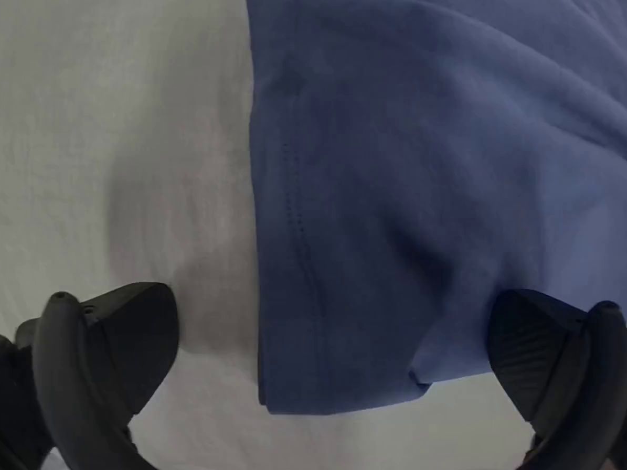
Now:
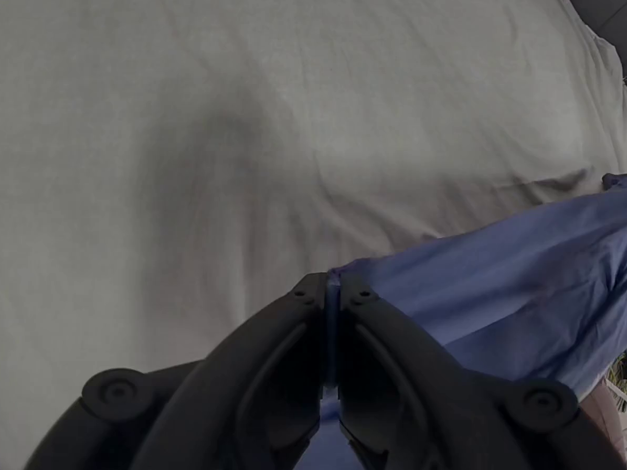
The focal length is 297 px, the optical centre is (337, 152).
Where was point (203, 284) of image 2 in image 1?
[210, 78]
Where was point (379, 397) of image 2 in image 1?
on the gripper
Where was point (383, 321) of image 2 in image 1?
on the gripper
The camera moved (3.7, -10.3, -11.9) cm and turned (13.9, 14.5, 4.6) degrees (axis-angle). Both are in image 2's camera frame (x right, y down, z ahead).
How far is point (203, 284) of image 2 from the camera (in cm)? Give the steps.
In image 1: (210, 78)
Lens distortion: too large to triangulate
Depth ~ 20.3 cm
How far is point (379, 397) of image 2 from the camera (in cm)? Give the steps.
In image 1: it moves with the camera, so can't triangulate
Depth ~ 6.4 cm
